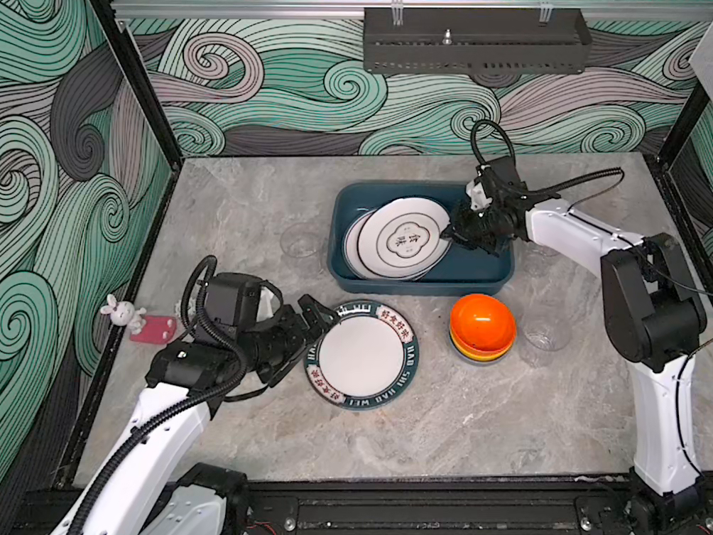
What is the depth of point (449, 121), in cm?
122.4
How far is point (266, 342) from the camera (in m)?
0.673
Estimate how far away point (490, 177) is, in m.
0.841
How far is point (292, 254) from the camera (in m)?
1.036
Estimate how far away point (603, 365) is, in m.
0.918
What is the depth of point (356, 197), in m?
1.078
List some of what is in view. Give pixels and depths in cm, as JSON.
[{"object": "orange top bowl", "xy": [481, 323], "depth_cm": 92.0}, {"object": "yellow middle bowl", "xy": [465, 352], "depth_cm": 86.9}, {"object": "clear glass near bowls", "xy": [540, 339], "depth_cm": 94.1}, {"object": "clear glass", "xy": [305, 249], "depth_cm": 104.4}]
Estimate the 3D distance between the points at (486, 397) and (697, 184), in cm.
71.8
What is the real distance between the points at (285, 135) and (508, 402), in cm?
78.0
